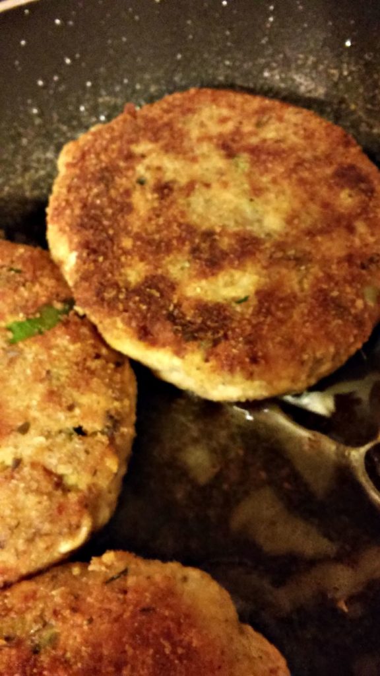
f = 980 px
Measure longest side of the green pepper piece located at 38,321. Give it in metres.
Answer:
0.016 meters
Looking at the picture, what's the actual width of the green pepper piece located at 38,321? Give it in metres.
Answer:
0.004 meters
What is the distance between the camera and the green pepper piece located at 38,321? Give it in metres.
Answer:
0.216 meters
